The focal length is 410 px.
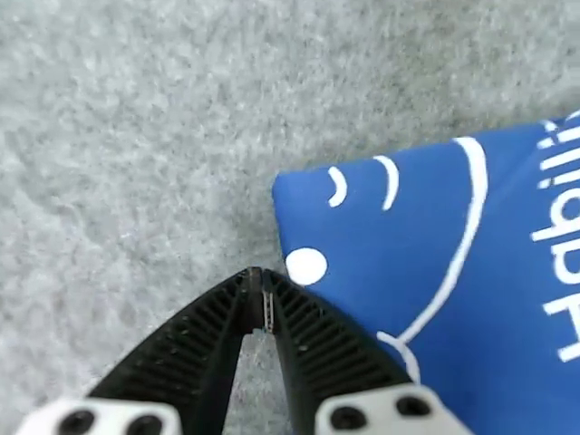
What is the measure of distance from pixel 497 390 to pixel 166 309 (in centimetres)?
10.7

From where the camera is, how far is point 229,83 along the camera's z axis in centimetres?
13.6

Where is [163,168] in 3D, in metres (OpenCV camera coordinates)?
(-0.038, -0.015, 0.138)

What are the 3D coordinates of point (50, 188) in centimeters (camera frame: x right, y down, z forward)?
(-7.6, -0.8, 13.9)

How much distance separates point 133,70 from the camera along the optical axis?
13.4 cm

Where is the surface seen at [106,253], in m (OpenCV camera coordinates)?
(-0.059, 0.014, 0.141)

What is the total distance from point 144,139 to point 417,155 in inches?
3.43

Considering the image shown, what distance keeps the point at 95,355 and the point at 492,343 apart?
0.129m

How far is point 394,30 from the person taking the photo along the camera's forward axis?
13.1cm

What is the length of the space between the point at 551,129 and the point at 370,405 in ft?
0.346

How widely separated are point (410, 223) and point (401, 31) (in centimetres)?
6.1

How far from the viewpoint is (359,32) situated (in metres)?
0.133

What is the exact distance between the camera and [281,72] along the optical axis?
0.136 m

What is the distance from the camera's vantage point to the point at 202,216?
141 millimetres

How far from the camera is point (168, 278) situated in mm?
143

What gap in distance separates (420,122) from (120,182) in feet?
0.337

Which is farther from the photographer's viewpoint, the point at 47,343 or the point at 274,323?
the point at 47,343

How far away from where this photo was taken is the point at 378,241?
0.402ft

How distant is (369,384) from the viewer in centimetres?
8.4
